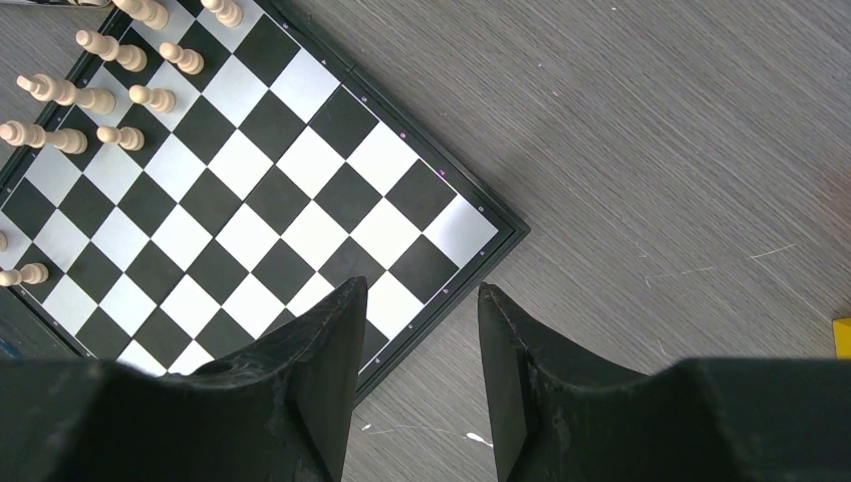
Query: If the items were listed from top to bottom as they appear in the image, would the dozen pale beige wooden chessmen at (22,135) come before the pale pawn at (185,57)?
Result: no
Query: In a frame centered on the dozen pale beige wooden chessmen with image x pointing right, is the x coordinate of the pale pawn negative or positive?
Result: positive
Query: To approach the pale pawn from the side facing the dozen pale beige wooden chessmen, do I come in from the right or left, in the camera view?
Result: left
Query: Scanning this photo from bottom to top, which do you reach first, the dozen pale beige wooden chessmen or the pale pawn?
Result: the dozen pale beige wooden chessmen
